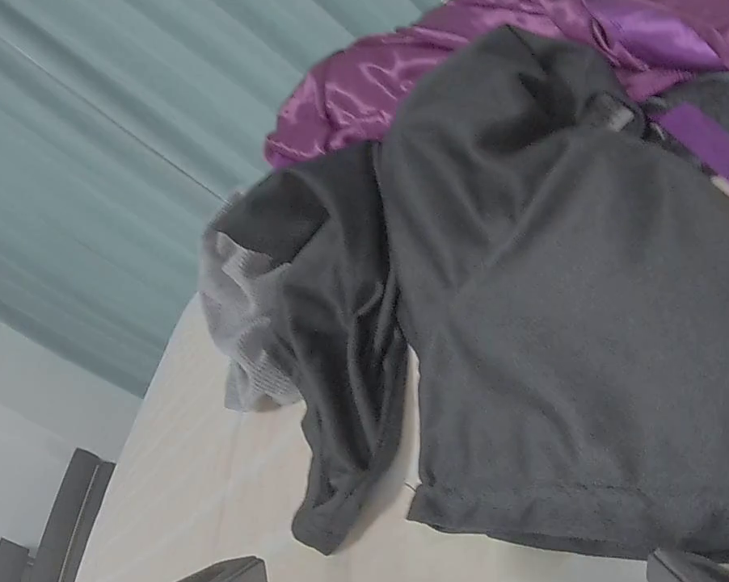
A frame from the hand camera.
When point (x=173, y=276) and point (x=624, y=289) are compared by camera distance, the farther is point (x=173, y=276).
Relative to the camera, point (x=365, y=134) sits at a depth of 31.6 centimeters.
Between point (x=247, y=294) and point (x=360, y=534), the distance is 19.2 centimeters.
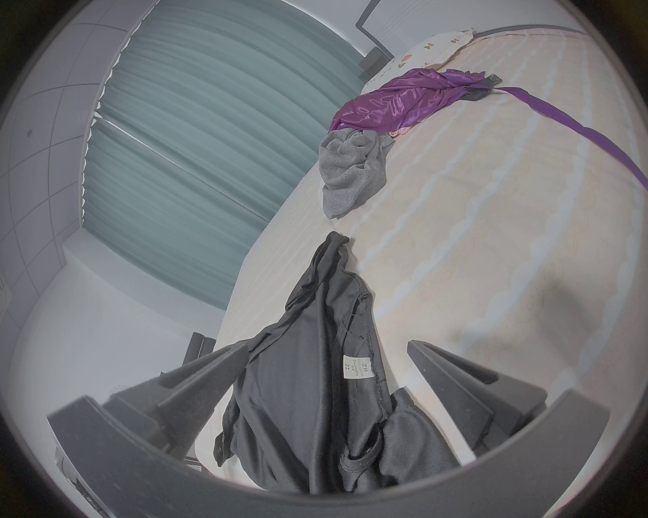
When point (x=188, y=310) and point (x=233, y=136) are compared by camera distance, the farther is point (x=188, y=310).
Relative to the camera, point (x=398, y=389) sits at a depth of 11.8 centimeters.
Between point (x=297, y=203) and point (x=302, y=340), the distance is 68.3 centimeters.
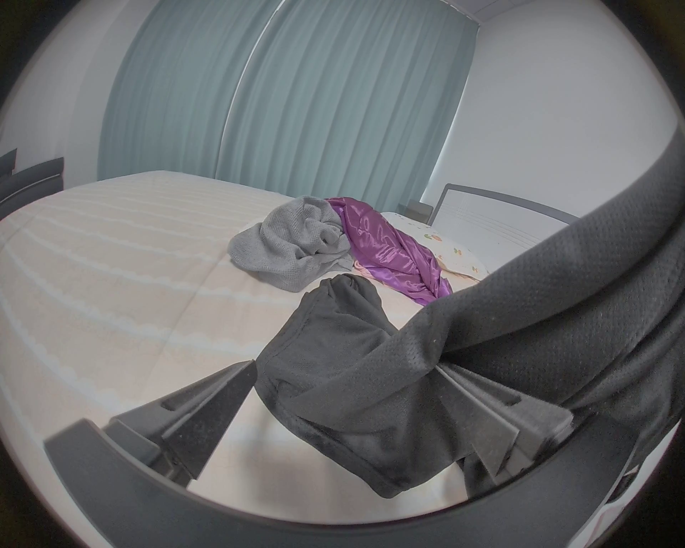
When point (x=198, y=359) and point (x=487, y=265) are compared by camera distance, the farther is point (x=487, y=265).
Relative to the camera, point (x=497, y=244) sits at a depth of 72.8 centimeters.
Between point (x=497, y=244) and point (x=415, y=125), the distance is 117.7 centimeters.
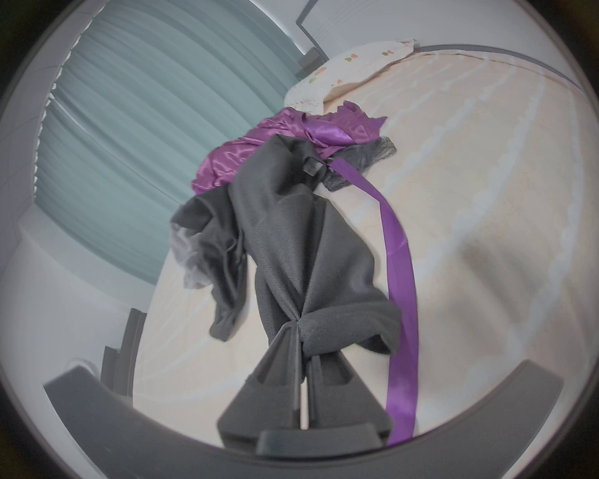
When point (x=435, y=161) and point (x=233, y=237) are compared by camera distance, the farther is point (x=233, y=237).
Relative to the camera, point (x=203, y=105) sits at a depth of 89.8 centimeters.
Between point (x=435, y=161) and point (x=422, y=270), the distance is 10.8 centimeters.
